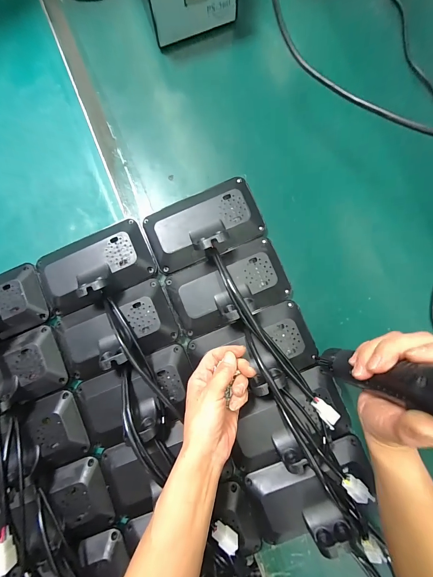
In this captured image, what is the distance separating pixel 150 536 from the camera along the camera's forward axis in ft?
0.782

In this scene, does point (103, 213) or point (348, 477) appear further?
point (103, 213)

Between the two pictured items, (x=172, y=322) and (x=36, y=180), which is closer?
(x=172, y=322)

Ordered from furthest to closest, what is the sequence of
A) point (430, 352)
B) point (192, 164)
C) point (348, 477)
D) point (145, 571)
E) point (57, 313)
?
point (192, 164) > point (57, 313) > point (348, 477) > point (145, 571) > point (430, 352)

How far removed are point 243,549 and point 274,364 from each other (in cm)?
22.7

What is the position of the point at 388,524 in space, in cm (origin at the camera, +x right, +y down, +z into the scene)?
(16.5, 22.7, 25.6)

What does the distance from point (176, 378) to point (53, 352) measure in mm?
176

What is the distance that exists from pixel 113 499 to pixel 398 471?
1.086 ft

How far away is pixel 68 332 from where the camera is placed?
0.347 m

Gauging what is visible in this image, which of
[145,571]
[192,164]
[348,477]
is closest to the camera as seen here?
[145,571]

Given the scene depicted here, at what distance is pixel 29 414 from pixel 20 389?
0.036 m

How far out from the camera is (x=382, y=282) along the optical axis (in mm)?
393

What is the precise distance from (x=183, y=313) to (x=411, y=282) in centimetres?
31.9

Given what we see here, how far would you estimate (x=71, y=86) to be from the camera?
0.432 metres

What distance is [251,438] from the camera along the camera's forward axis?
0.331m

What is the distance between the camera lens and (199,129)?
43.1 cm

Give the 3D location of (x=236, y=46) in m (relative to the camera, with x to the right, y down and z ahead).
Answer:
(0.030, -0.376, 0.444)

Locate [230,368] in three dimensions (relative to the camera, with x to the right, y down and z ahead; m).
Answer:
(0.015, 0.091, 0.300)

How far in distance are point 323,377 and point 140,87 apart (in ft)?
1.704

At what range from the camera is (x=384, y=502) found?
10.23 inches

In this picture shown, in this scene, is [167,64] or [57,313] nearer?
[57,313]

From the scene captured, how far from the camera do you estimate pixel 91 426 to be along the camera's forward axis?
34.4 centimetres

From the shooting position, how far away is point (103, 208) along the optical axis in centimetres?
40.7
